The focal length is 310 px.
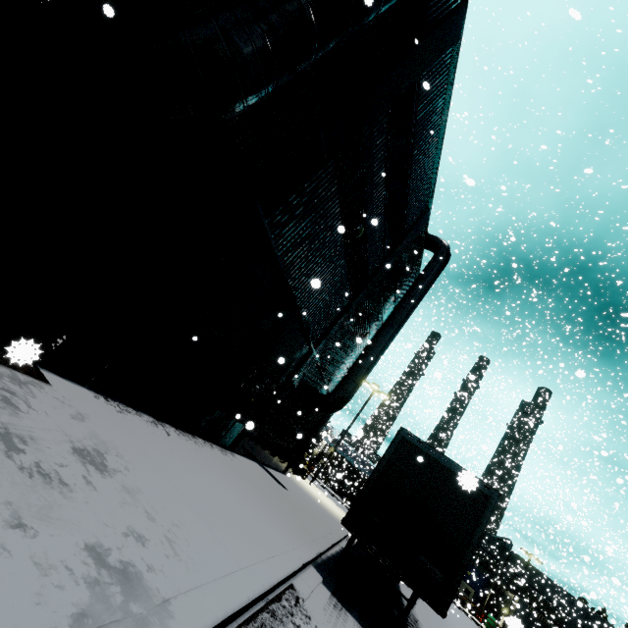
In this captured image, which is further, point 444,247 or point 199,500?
point 444,247

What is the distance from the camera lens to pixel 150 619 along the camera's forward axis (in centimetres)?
229

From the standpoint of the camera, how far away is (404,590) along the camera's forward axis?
1605 cm

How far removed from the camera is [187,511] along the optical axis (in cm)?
439

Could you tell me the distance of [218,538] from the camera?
4.39 meters

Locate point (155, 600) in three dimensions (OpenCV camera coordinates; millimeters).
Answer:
(-1289, 2327, 2555)

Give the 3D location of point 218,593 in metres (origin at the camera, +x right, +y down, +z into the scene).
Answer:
(-0.97, 2.83, 3.18)

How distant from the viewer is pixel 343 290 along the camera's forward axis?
13289mm

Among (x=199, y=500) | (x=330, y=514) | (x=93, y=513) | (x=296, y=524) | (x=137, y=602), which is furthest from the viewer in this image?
(x=330, y=514)

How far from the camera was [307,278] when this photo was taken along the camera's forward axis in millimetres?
10492

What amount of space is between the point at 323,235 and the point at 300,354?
5.13 metres

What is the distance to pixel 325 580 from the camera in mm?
7477

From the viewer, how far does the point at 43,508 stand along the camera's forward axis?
2.50 meters

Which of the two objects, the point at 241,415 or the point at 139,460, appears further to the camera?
the point at 241,415

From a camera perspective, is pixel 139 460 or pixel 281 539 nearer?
pixel 139 460

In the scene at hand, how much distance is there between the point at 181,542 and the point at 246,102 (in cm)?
530

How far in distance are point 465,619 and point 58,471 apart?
40501 mm

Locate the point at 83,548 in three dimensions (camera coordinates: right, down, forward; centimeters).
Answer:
(-180, 183, 246)

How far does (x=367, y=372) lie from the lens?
15.5 m

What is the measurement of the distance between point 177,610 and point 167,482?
2.44 m

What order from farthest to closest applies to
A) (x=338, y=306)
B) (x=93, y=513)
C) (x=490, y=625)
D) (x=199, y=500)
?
(x=490, y=625) > (x=338, y=306) > (x=199, y=500) > (x=93, y=513)

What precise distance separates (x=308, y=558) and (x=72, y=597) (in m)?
5.99

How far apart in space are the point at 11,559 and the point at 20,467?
1.02 meters
